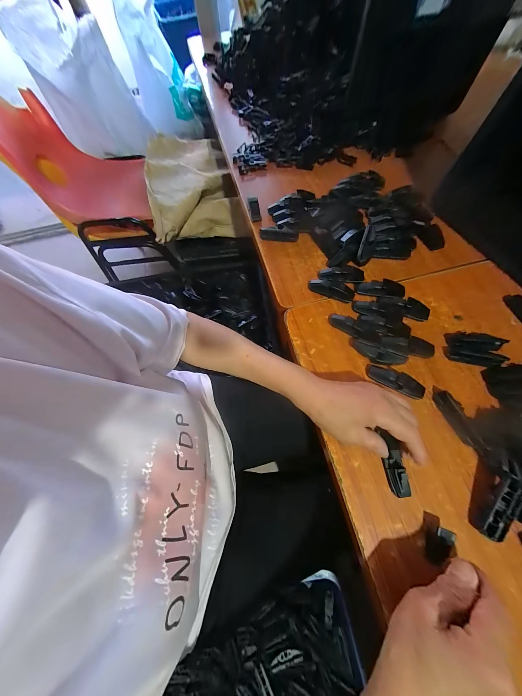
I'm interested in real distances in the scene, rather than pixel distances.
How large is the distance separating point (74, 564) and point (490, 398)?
1.528 feet

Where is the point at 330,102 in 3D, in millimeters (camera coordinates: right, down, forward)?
(164, -578, 523)

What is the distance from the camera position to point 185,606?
0.192 m

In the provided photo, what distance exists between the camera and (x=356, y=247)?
38.2 centimetres

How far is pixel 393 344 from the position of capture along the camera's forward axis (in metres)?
0.327

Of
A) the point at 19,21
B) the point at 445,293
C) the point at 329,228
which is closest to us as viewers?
the point at 445,293

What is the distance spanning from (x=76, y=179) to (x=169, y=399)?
1.064 m

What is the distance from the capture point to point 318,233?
16.75 inches

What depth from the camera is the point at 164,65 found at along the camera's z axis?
91.0 cm

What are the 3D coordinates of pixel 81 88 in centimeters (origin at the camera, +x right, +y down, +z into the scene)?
(-56.0, -80.9, 69.3)

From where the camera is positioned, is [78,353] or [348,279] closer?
[78,353]

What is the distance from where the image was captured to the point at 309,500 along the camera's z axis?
1.243ft

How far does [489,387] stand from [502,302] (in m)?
0.159

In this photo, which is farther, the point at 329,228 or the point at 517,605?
the point at 329,228

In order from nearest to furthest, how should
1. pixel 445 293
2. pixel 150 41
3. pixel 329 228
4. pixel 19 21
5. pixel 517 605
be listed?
pixel 517 605, pixel 445 293, pixel 329 228, pixel 19 21, pixel 150 41

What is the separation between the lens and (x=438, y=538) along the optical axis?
247mm

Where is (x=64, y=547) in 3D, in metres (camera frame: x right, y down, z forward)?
(-0.117, 0.118, 0.132)

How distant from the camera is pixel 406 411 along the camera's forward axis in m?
0.256

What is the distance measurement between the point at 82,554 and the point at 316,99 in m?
0.862

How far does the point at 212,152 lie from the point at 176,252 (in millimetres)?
396

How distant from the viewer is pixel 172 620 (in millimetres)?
176

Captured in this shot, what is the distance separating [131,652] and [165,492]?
0.299ft

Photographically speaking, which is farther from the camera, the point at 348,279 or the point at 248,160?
the point at 248,160
